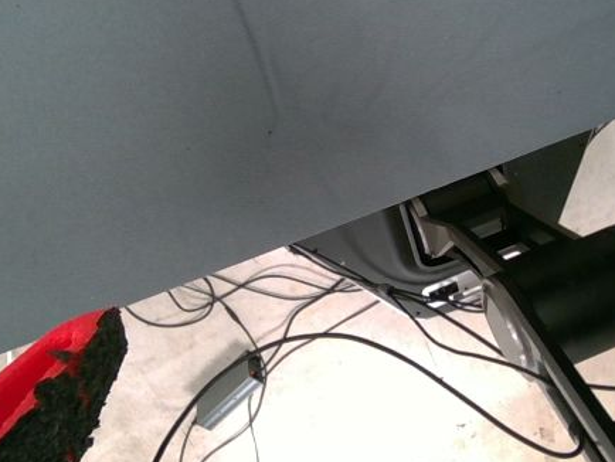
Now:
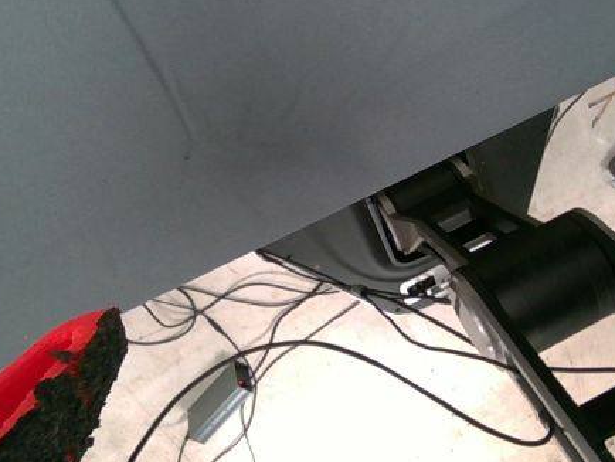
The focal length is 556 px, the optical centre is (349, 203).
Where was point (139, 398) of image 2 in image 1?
[150, 379]
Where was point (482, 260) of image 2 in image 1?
[518, 268]
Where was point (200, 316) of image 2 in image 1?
[218, 303]
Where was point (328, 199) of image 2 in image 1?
[400, 186]
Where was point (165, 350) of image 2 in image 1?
[180, 334]
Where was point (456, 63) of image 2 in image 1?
[542, 61]
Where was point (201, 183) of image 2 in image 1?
[281, 159]
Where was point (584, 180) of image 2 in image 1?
[612, 201]
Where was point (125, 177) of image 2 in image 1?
[209, 147]
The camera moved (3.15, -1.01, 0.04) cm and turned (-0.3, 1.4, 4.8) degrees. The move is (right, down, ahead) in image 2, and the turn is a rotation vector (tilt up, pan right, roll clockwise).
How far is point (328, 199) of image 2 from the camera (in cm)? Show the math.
Same point in image 1: (400, 186)
Lens distortion: small
Corrected for the turn = (400, 186) rotated by (0.3, -1.4, -4.8) degrees = (385, 179)
Parallax in x = 385 - 328 = 57 px
Pixels from centre = 385 - 349 = 36 px
Depth = (focal length * move right - pixels from centre * move ahead) / parallax = (556 * 3.15 - 36 * 0.04) / 57 = (1751.4 - 1.44) / 57 = 1749.96 / 57 = 30.7 cm
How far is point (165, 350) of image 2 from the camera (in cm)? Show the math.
Same point in image 1: (180, 334)
Lens distortion: small
Corrected for the turn = (180, 334) rotated by (0.3, -1.4, -4.8) degrees = (177, 346)
Parallax in x = 177 - 165 = 12 px
Pixels from centre = 177 - 349 = -172 px
Depth = (focal length * move right - pixels from centre * move ahead) / parallax = (556 * 3.15 - (-172) * 0.04) / 12 = (1751.4 - (-6.88)) / 12 = 1758.28 / 12 = 146.5 cm
